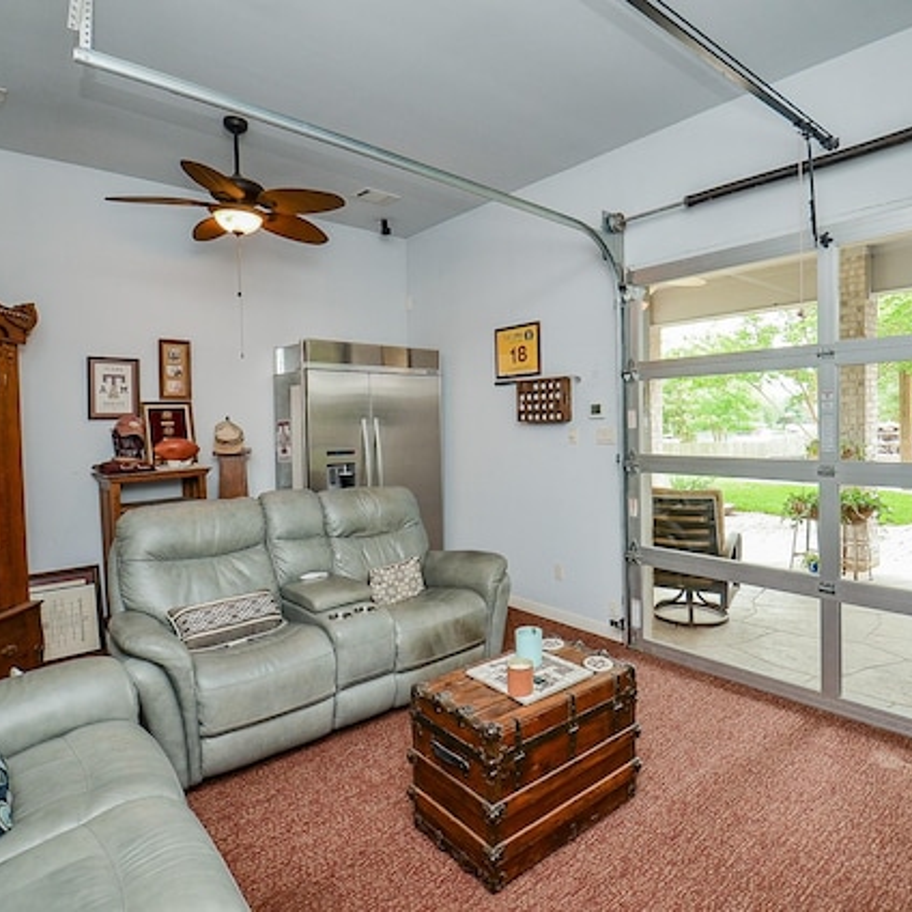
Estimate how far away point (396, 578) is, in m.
3.406
